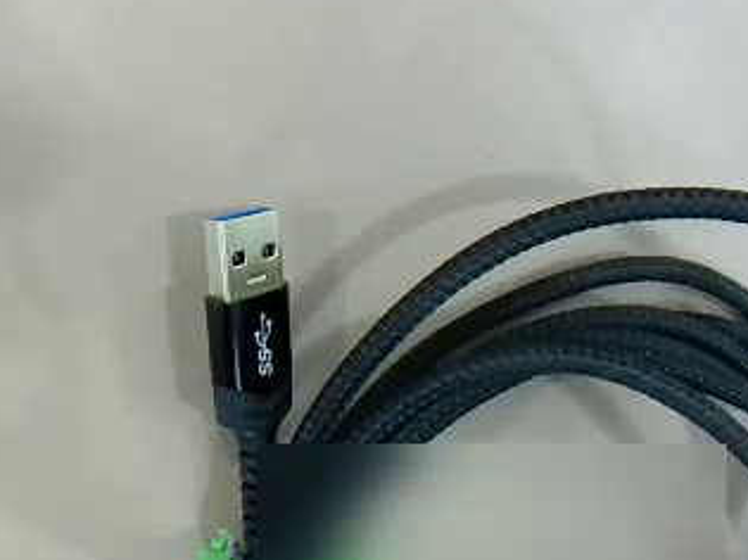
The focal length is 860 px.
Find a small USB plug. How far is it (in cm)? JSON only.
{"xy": [245, 262], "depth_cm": 12.8}
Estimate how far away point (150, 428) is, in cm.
15.0
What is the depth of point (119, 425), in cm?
14.9
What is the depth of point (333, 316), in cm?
14.3
